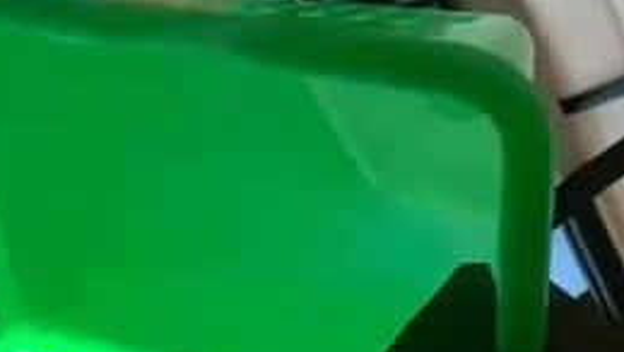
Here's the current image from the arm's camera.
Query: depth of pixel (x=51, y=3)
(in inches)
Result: Around 3.6 in.
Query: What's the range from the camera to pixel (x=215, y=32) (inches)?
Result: 3.2 in.
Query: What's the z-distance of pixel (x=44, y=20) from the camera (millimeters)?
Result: 91 mm, roughly.
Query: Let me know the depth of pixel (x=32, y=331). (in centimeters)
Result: Somewhere near 19.5 cm.
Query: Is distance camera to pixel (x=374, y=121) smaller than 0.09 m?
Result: No.
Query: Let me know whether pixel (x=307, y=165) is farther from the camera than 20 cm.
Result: No.
